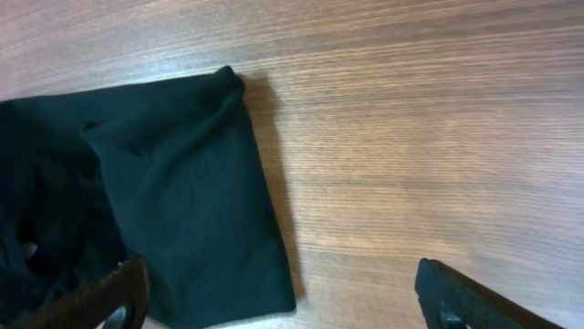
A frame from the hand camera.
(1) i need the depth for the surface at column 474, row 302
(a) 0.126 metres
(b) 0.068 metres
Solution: b
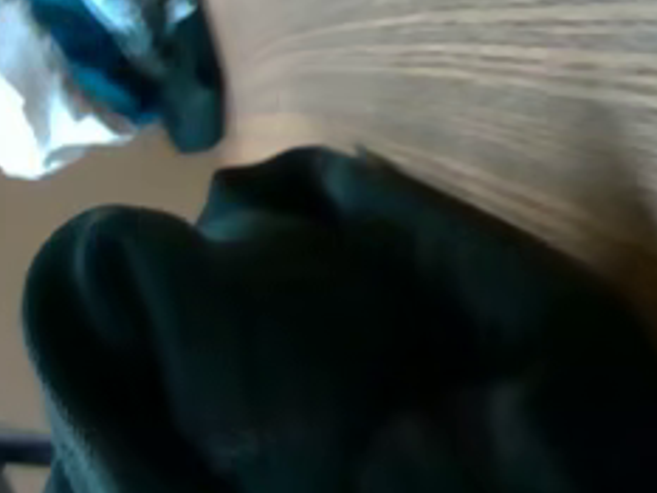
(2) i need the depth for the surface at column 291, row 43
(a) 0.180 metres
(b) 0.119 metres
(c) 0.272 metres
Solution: c
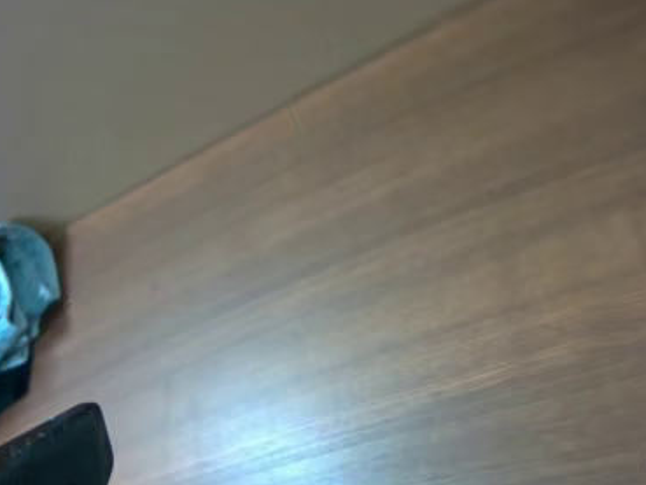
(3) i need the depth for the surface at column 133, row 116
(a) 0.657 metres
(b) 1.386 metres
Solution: a
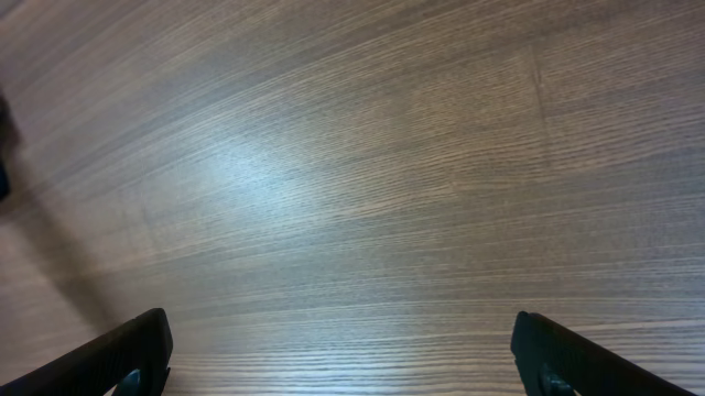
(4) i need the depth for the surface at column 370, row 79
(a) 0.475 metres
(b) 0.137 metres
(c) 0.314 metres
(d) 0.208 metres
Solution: c
